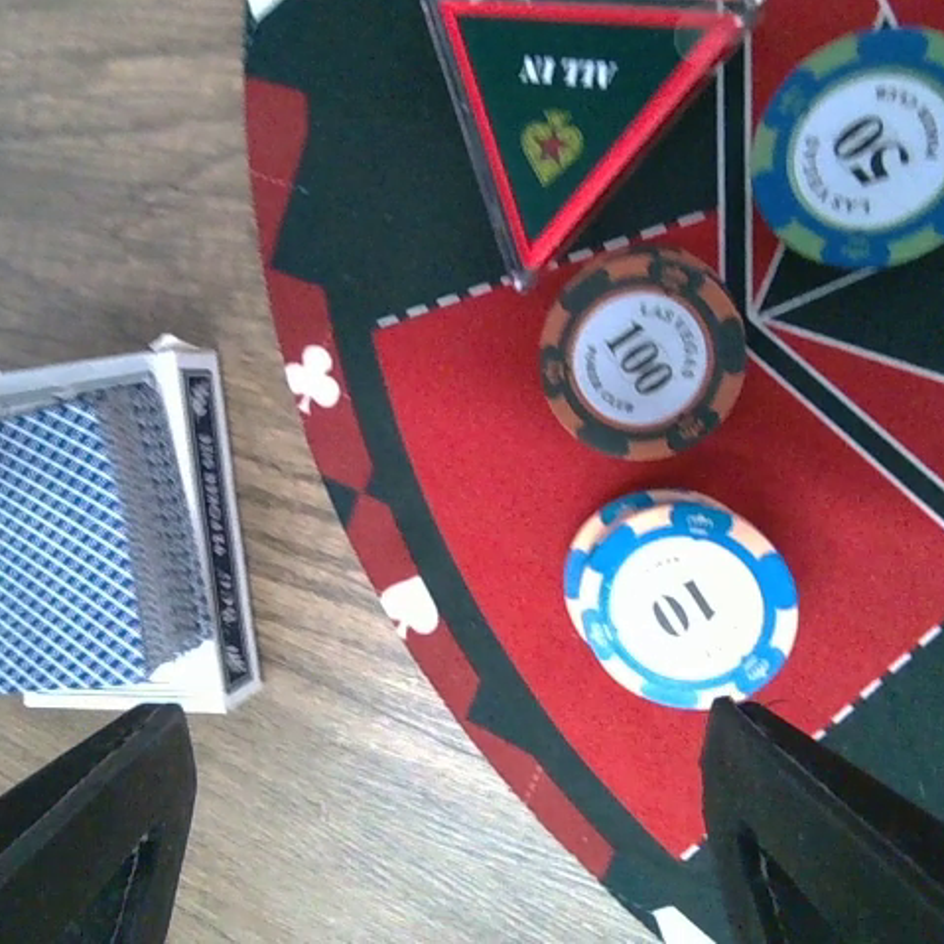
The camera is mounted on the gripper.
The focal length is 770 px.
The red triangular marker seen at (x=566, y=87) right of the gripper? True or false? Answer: true
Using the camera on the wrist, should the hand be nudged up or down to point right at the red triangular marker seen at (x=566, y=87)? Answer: up
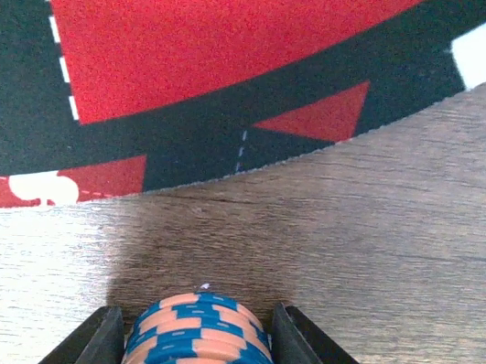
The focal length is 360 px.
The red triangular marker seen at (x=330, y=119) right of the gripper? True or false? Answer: true
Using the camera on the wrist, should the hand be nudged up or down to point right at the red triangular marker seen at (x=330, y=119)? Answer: up
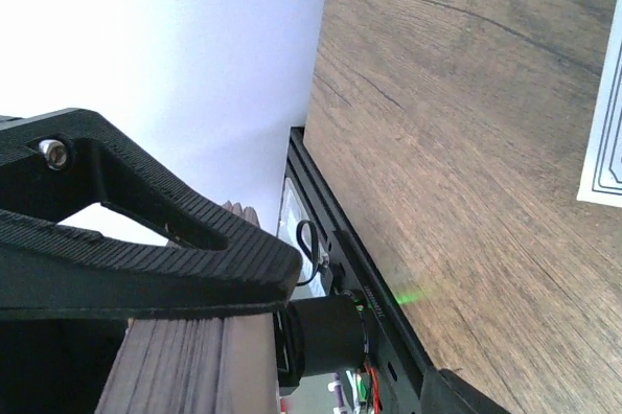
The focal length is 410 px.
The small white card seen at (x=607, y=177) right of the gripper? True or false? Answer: true
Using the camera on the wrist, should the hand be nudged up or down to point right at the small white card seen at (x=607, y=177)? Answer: up
